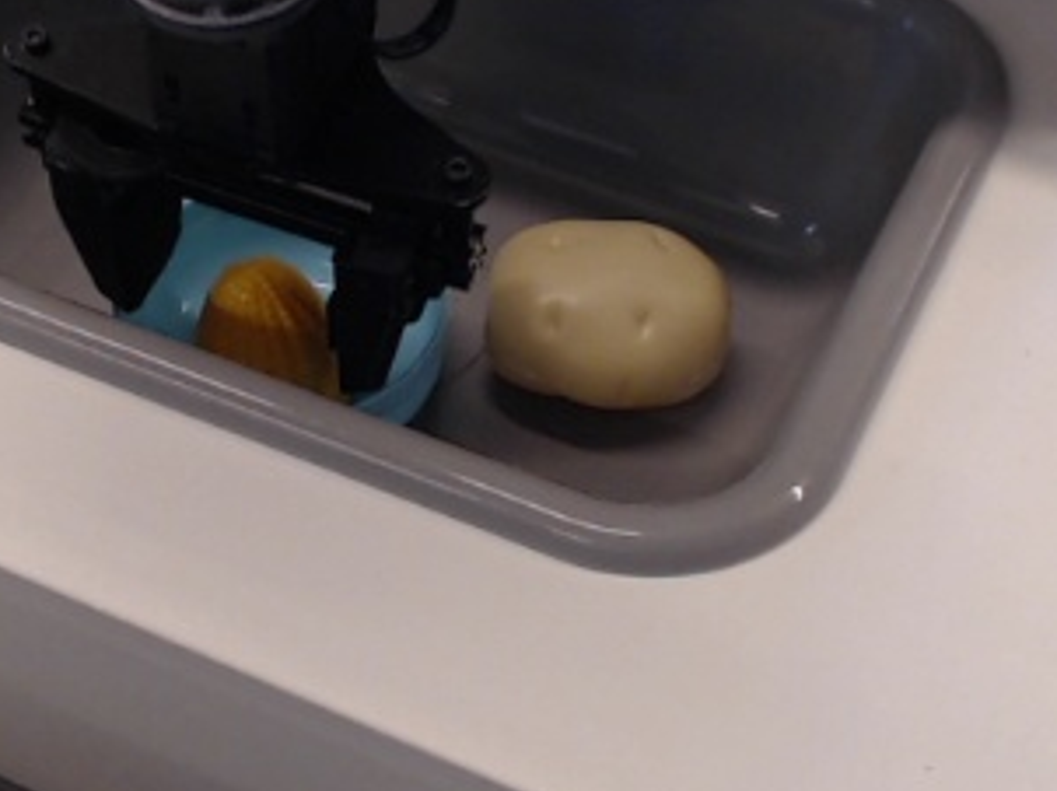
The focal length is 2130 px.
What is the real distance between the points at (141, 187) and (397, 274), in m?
0.073
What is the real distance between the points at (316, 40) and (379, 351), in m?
0.071
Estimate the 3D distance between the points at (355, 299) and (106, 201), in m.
0.057
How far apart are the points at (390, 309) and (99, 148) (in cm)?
6.9
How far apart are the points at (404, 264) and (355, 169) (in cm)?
2.1
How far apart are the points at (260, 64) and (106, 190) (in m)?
0.063
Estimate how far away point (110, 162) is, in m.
0.438
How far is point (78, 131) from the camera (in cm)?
43.8
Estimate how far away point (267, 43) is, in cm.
38.4
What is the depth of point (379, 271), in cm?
41.7
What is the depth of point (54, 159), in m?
0.437
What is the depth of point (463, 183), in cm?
40.7
